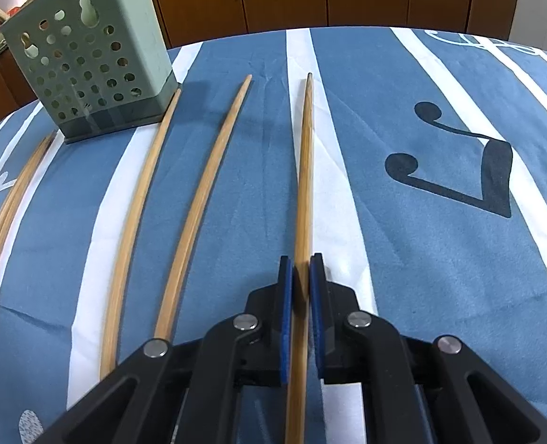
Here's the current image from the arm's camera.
Comparing pixel (71,113) with pixel (329,216), the object at greater depth is pixel (71,113).
Pixel (329,216) lies at a distance from pixel (405,78) of about 163 mm.
From the lens, pixel (190,232) is about 148 mm away.
Pixel (194,285) sits 136 mm from the camera.
From the lens, pixel (132,107) is about 205 mm away.
Pixel (405,78) and pixel (239,356) differ in depth, and the closer of them is pixel (239,356).
